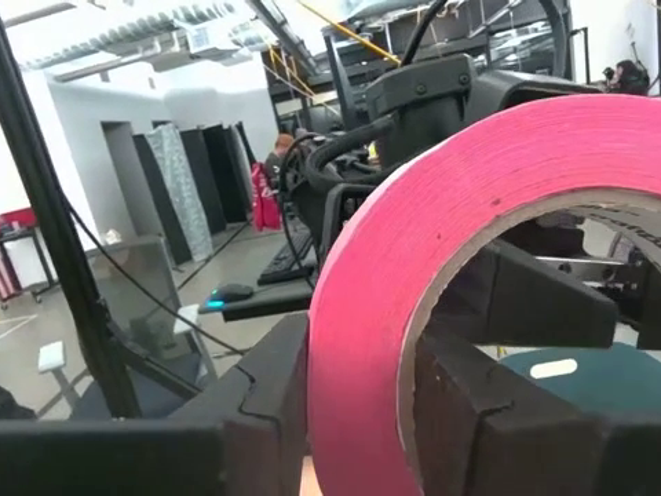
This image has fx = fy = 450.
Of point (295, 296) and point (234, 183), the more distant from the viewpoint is point (234, 183).
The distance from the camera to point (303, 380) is 79mm.
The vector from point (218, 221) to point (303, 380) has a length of 5967mm.
